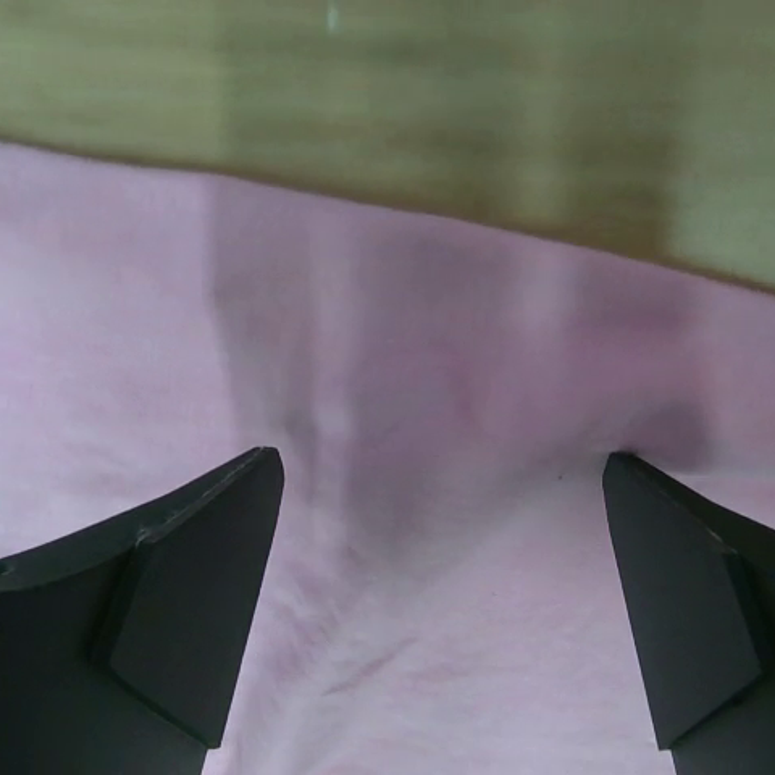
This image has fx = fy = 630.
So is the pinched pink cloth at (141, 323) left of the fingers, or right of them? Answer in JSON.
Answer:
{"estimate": "left"}
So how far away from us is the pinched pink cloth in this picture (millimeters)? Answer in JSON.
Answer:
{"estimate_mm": 155}
